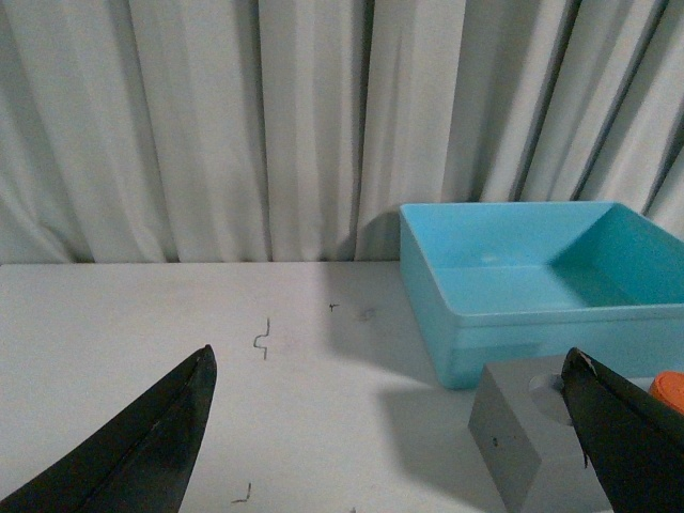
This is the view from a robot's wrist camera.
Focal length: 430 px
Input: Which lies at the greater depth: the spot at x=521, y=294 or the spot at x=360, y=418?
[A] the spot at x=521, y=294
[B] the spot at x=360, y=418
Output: A
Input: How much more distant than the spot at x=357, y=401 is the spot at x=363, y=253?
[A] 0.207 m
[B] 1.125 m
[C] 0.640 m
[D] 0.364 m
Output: A
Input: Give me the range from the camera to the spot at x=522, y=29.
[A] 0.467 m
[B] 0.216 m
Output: A
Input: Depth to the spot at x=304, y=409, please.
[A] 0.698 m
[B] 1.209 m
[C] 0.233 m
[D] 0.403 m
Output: D
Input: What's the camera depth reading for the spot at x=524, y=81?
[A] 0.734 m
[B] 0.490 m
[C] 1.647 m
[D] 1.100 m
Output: B
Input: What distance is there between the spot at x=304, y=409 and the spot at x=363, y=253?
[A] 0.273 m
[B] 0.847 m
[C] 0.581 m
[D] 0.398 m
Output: A
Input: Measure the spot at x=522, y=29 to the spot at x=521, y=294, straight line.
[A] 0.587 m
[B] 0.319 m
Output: B
